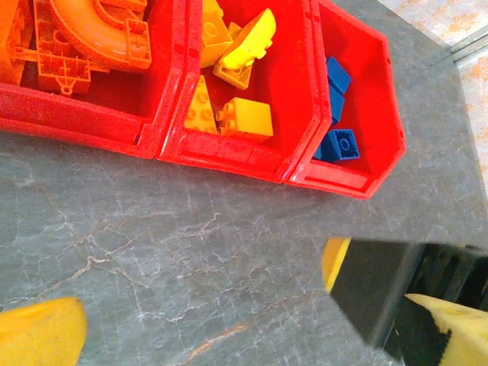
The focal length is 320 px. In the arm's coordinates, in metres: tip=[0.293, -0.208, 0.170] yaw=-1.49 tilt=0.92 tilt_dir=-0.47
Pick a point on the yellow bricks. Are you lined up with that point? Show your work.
Yellow bricks: pixel (230, 73)
Going straight down, the gripper lands at: (112, 300)
Gap right in the image: about 0.080 m
Gap up in the image: about 0.201 m
Image right, in the arm's axes = (cos(yaw), sin(yaw)) = (cos(-1.49), sin(-1.49)) = (0.081, -0.997)
Image up, in the arm's axes = (-sin(yaw), cos(yaw)) = (0.997, 0.081)
Move = gap right * image right + gap up * image up = 0.080 * (0.081, -0.997) + 0.201 * (0.997, 0.081) = (0.207, -0.063) m
Goal = tip + move = (0.293, -0.208) + (0.207, -0.063) = (0.500, -0.271) m
Length of the move = sqrt(0.207^2 + (-0.063)^2) = 0.216 m
Lined up (within 0.02 m)? 0.216 >= 0.02, so no
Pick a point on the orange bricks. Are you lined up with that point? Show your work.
Orange bricks: pixel (69, 36)
Going straight down, the gripper lands at: (112, 300)
Gap right in the image: about -0.053 m
Gap up in the image: about 0.171 m
Image right, in the arm's axes = (cos(yaw), sin(yaw)) = (cos(-1.49), sin(-1.49)) = (0.081, -0.997)
Image up, in the arm's axes = (-sin(yaw), cos(yaw)) = (0.997, 0.081)
Move = gap right * image right + gap up * image up = -0.053 * (0.081, -0.997) + 0.171 * (0.997, 0.081) = (0.166, 0.067) m
Goal = tip + move = (0.293, -0.208) + (0.166, 0.067) = (0.459, -0.141) m
Length of the move = sqrt(0.166^2 + 0.067^2) = 0.179 m
Lined up (within 0.02 m)? 0.179 >= 0.02, so no
